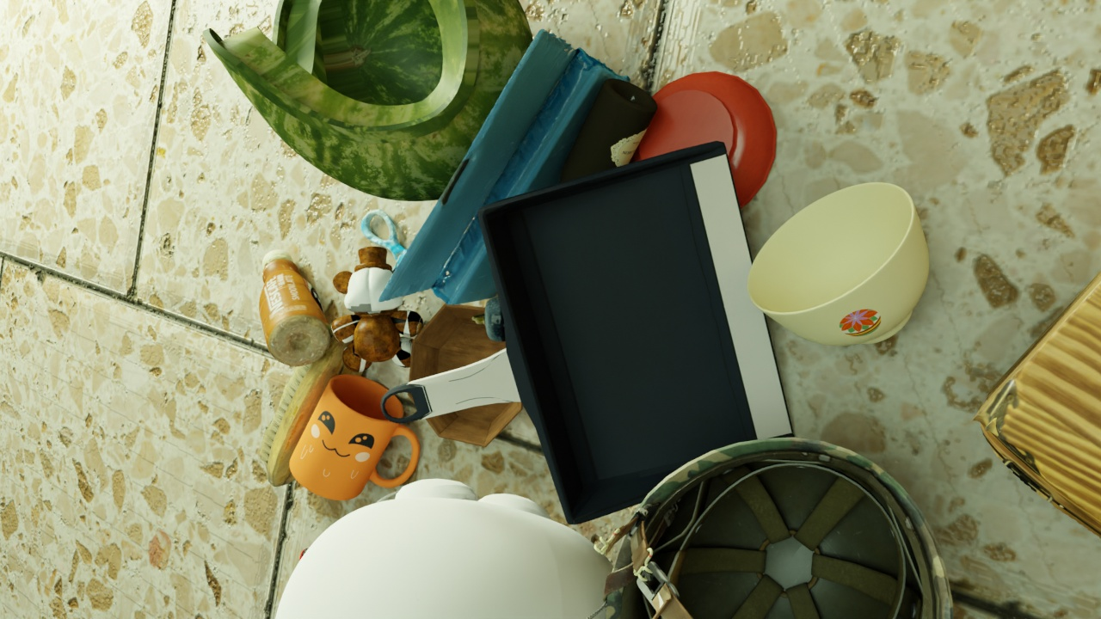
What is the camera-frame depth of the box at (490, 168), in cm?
62.2
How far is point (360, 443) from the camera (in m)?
0.73
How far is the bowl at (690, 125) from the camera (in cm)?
61.7
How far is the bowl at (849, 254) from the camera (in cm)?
53.3
